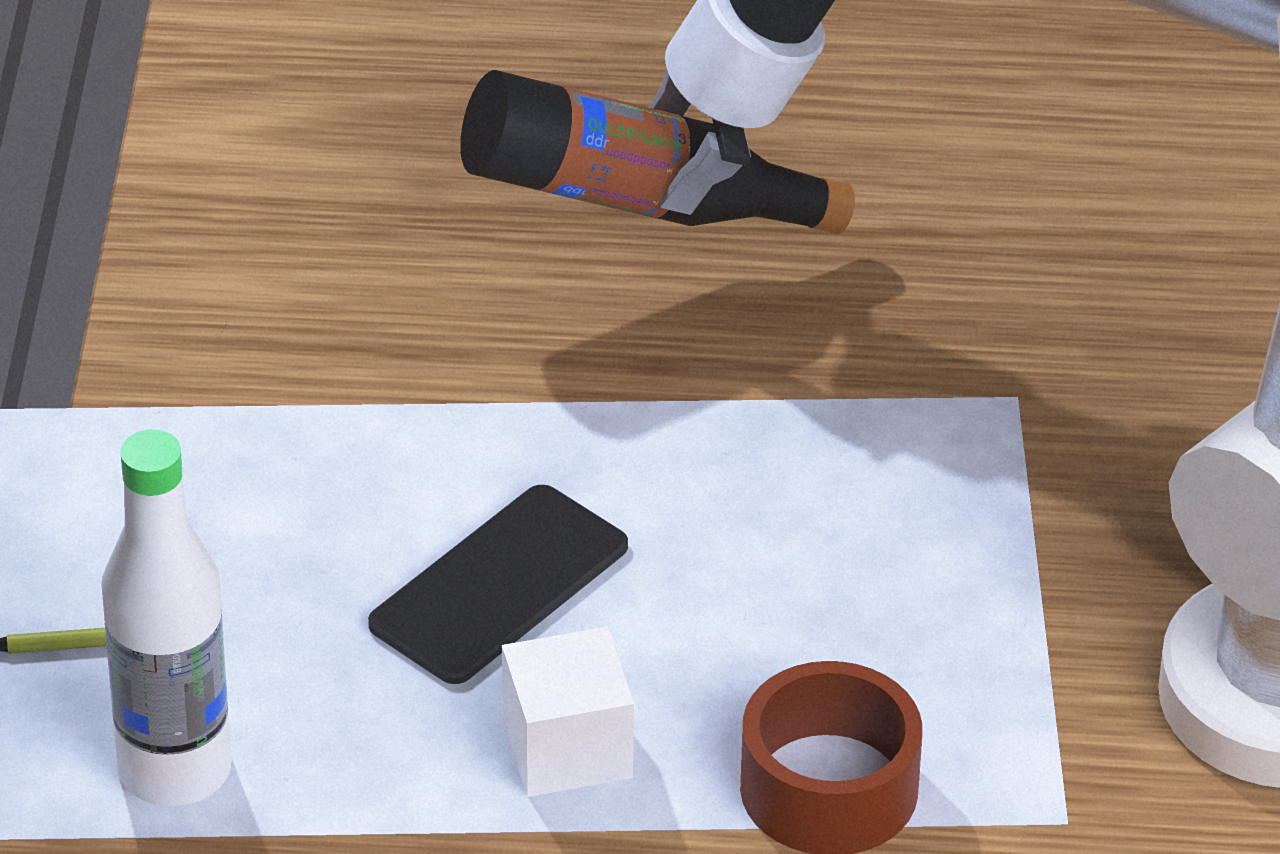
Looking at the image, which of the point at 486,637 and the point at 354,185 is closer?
the point at 486,637

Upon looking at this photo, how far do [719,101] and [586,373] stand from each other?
0.186 metres

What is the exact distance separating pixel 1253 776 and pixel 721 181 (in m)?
0.473

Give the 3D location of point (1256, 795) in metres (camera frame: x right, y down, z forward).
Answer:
(0.324, 0.194, 2.729)

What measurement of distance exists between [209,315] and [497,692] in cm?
34.1

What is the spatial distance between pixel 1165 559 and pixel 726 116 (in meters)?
0.344

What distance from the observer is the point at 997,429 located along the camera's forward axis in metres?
2.925

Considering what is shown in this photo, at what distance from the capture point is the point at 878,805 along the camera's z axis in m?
2.677

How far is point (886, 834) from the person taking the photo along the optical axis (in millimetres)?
2698

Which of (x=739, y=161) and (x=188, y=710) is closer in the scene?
(x=188, y=710)

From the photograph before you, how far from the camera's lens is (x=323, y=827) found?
270.5 cm

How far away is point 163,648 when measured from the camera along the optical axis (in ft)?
8.632

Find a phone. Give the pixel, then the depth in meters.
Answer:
(497, 583), 2.822 meters

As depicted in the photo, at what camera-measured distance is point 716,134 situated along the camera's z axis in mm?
2884

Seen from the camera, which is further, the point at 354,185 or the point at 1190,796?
the point at 354,185

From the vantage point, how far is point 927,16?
3.186m

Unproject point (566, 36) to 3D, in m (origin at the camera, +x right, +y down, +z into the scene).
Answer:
(-0.045, -0.238, 3.169)

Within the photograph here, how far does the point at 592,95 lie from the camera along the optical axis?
2920 millimetres

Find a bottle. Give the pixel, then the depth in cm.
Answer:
(626, 157), 291.0 cm
